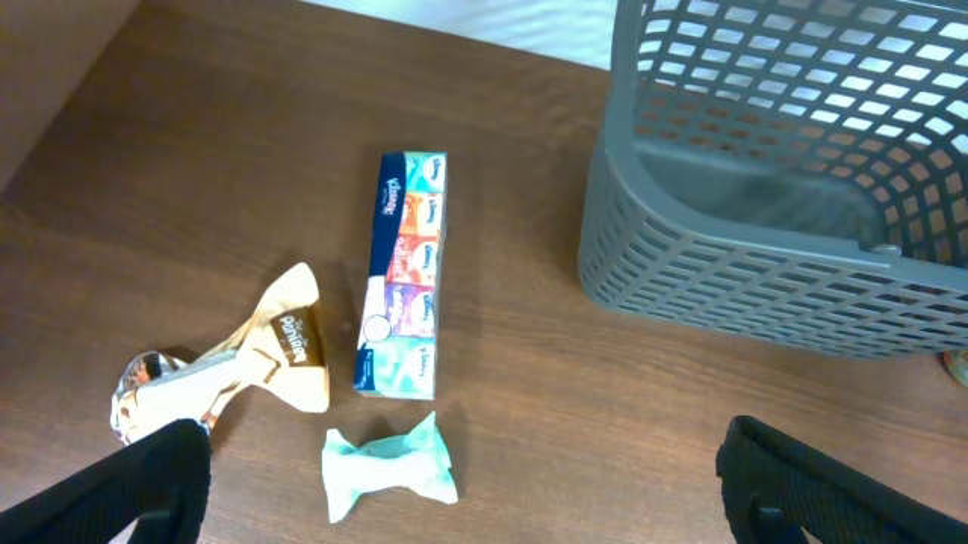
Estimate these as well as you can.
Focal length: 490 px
### sideways + vertical offset from gripper axis to the teal packet @ (401, 461)
Use metres.
0.074 left, 0.268 down

### How far is the teal packet @ (401, 461) in front of your fingers, counting only the gripper's forward direction? Use metres.
0.244

